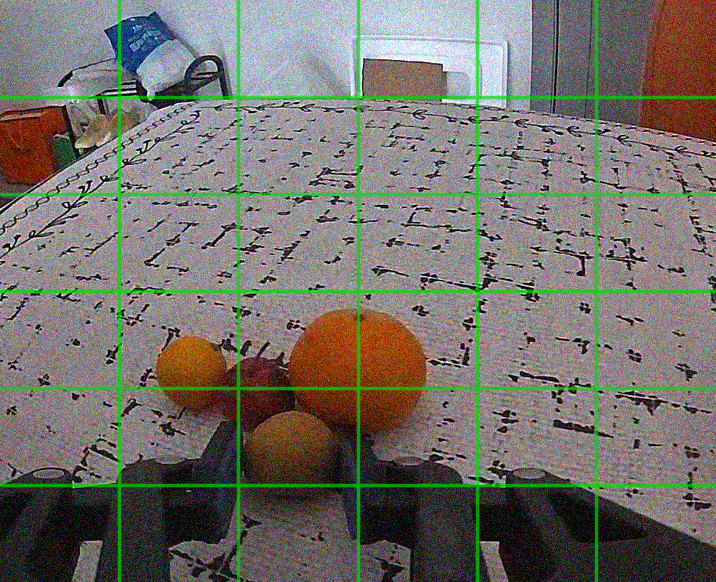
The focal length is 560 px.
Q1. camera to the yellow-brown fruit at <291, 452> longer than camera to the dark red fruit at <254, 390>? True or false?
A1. false

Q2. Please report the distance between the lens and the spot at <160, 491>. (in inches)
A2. It's roughly 3.2 in from the lens.

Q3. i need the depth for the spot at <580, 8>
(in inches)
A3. About 51.8 in from the camera.

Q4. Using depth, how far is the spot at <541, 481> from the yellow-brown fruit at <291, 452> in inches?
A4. About 2.3 in apart.

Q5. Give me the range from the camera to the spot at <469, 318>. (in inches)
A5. 8.6 in or so.

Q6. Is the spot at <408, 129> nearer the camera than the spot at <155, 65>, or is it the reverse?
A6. The spot at <408, 129> is the nearer one.

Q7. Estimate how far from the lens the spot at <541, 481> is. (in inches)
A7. Approximately 3.4 in.

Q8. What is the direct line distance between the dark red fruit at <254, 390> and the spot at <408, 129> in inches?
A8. I'd say 10.6 in.

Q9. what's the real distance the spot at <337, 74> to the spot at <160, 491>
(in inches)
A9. I get 69.1 in.

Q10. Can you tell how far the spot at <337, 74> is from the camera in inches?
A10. Roughly 66.2 in from the viewpoint.

